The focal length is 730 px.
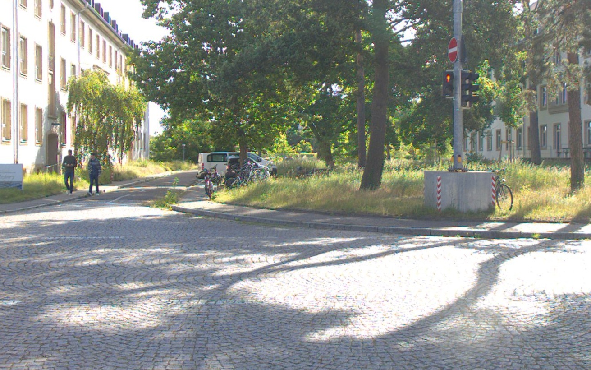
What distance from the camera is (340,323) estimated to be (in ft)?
22.6

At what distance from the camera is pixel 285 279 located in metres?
9.07

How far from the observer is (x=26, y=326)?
21.7 feet

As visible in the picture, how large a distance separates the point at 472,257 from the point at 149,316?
549 centimetres

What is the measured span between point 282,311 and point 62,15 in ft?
148

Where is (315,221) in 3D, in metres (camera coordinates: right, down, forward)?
(0.47, 0.82, 17.41)

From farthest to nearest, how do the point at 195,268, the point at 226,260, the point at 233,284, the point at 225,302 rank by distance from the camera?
1. the point at 226,260
2. the point at 195,268
3. the point at 233,284
4. the point at 225,302

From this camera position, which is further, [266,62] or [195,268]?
[266,62]

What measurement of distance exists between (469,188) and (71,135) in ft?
124

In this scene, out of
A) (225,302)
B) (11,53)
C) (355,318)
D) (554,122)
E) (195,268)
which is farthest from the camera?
(554,122)

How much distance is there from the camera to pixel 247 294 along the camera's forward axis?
26.6ft

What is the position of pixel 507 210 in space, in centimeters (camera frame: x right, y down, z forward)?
(505, 57, 1744)

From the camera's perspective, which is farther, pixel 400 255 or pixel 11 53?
pixel 11 53

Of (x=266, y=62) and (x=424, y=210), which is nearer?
(x=424, y=210)

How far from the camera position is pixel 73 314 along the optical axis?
711 cm

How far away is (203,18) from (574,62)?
20709 millimetres

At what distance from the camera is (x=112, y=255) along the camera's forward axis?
1115 centimetres

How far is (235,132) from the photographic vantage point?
3788cm

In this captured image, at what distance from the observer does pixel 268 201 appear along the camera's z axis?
21.6 m

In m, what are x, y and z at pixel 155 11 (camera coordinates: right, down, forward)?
(-7.63, -9.04, 39.24)

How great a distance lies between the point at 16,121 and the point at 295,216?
2402cm

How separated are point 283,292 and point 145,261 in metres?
3.08

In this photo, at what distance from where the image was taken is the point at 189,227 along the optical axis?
1623 cm
